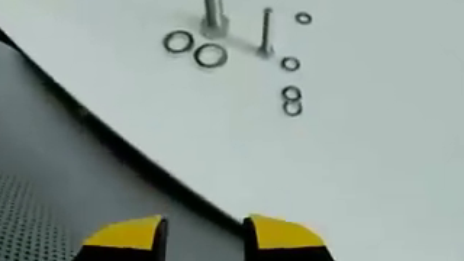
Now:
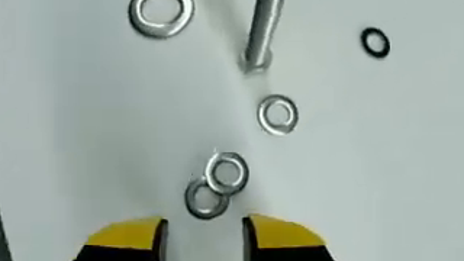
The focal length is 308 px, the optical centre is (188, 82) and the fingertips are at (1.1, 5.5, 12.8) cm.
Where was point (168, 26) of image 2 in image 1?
[220, 60]
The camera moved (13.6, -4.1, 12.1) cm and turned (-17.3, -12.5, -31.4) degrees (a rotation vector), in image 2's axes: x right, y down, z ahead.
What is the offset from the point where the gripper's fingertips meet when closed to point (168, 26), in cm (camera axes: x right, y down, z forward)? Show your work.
In image 1: (220, 60)
Lens distortion: small
Corrected for the turn = (220, 60) rotated by (17.3, 12.5, 31.4) degrees = (326, 5)
Shift in x = 326 - 168 = 158 px
Pixels from centre = 326 - 188 = 138 px
Depth = (focal length * move right - pixels from centre * move ahead) / shift = (308 * 13.6 - 138 * 12.1) / 158 = (4188.8 - 1669.8) / 158 = 2519 / 158 = 15.9 cm
Right of the camera = (x - centre x) * depth / focal length = (168 - 188) * 15.9 / 308 = -1.0 cm
Down from the camera = (y - centre y) * depth / focal length = (26 - 82) * 15.9 / 308 = -2.9 cm
Offset = (right, down, depth) - fingertips = (-1.0, -2.9, 15.9) - (1.1, 5.5, 12.8) = (-2.1, -8.4, 3.1) cm
If I closed now, would that point be between the fingertips? no
